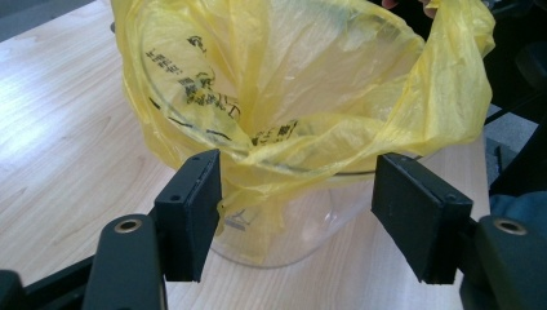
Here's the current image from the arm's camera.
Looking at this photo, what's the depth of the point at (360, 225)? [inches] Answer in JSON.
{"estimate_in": 10.5}
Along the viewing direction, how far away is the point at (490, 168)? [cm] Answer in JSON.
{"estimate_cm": 126.5}
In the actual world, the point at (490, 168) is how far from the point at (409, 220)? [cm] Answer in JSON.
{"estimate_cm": 152.7}
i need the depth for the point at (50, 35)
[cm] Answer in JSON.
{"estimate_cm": 35.6}
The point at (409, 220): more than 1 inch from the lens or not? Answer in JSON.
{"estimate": true}
